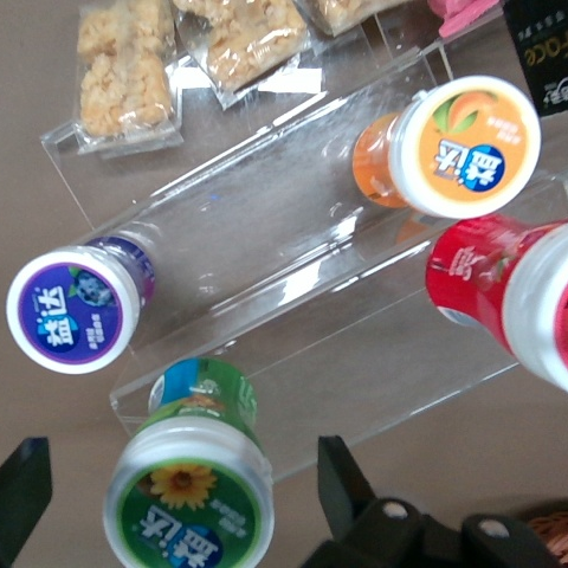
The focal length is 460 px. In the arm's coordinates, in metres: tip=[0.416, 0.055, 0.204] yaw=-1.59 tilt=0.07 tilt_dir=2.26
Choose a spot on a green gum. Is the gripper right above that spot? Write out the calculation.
Green gum: at (192, 491)
Going straight down, the gripper lands at: (188, 441)
Error right in the image ~ 0.002 m
Error up in the image ~ -0.008 m
Image right, in the arm's axes = (cos(yaw), sin(yaw)) = (cos(-1.59), sin(-1.59)) = (-0.019, -1.000)
Image up, in the arm's axes = (-sin(yaw), cos(yaw)) = (1.000, -0.019)
Move = error right * image right + error up * image up = 0.002 * (-0.019, -1.000) + (-0.008) * (1.000, -0.019) = (-0.008, -0.002) m
Target = tip + move = (0.416, 0.055) + (-0.008, -0.002) = (0.408, 0.053) m
Distance to move = sqrt((-0.008)**2 + (-0.002)**2) = 0.008 m
Lined up (within 0.02 m)? 0.008 < 0.02, so yes
